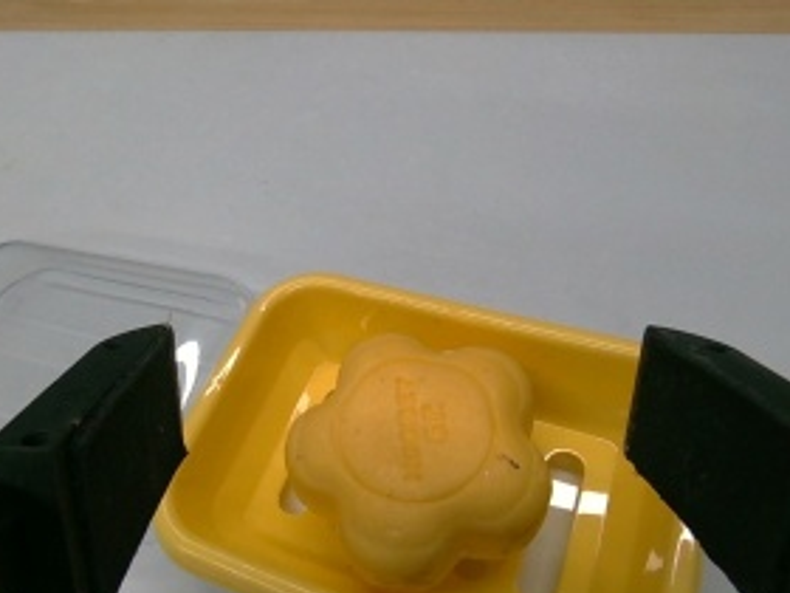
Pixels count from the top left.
Find the true width of the orange flower-shaped soap bar. In inches, please. Maybe 2.3 inches.
Give the 3D distance separating the orange flower-shaped soap bar at column 418, row 458 and the yellow soap dish at column 619, row 585. In inches, please. 2.4 inches or so.
